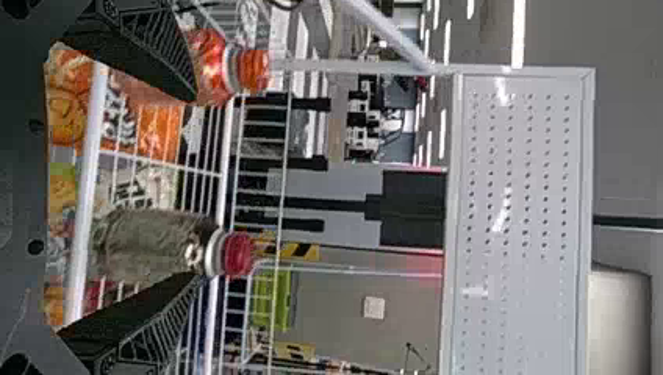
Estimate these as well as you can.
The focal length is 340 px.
(1) hey which is further back, the spot at pixel (377,349) or the spot at pixel (358,44)
a) the spot at pixel (377,349)
b) the spot at pixel (358,44)
Solution: b
(2) the spot at pixel (577,89) vs the spot at pixel (333,230), which is further away
a) the spot at pixel (577,89)
b) the spot at pixel (333,230)
Solution: b
(3) Quick one: the spot at pixel (213,232) or the spot at pixel (365,110), which is farther out from the camera?
a) the spot at pixel (213,232)
b) the spot at pixel (365,110)
Solution: b
